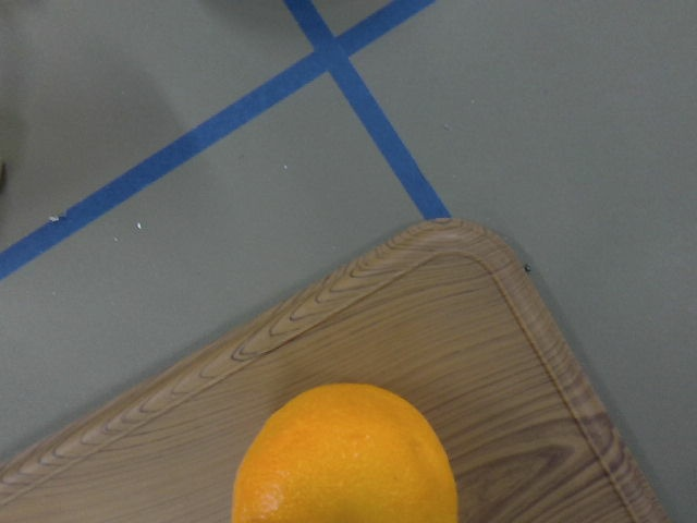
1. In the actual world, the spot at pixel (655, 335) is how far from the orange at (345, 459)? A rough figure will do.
14 centimetres
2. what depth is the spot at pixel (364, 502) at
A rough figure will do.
14 centimetres
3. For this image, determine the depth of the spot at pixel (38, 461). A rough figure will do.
20 centimetres
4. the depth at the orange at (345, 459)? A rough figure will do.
15 centimetres
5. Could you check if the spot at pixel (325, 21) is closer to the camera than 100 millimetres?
no
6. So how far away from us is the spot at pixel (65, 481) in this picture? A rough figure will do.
20 centimetres
